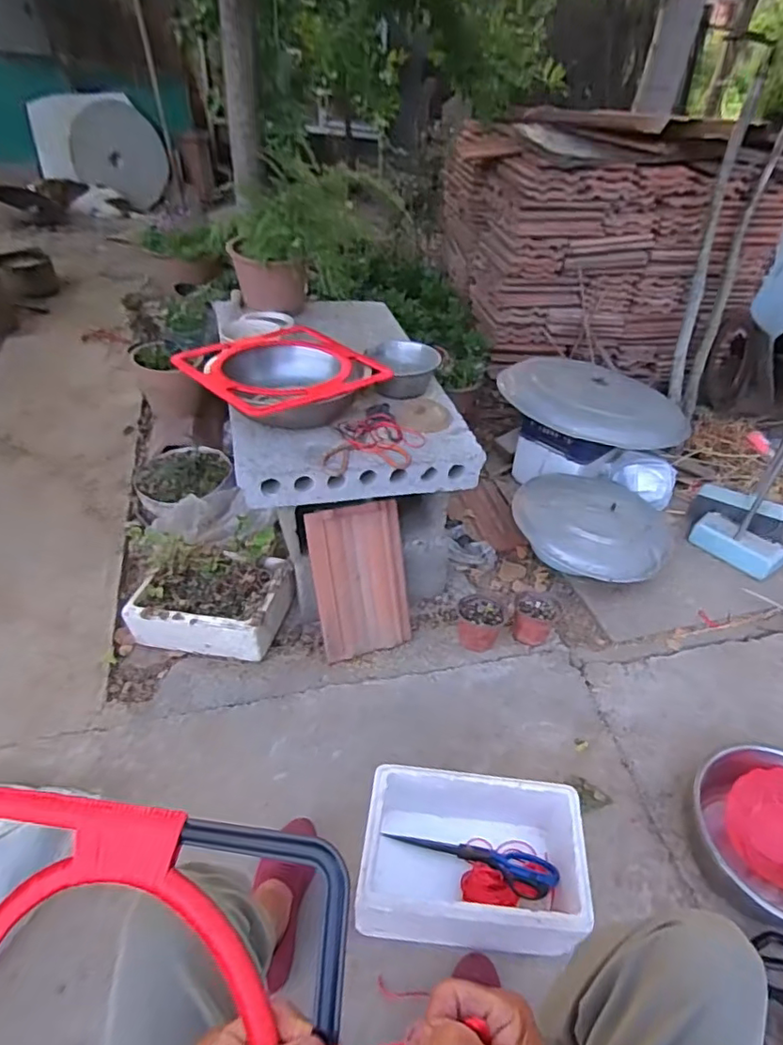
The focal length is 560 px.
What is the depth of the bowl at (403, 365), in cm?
126.0
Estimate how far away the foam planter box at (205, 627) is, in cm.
127.5
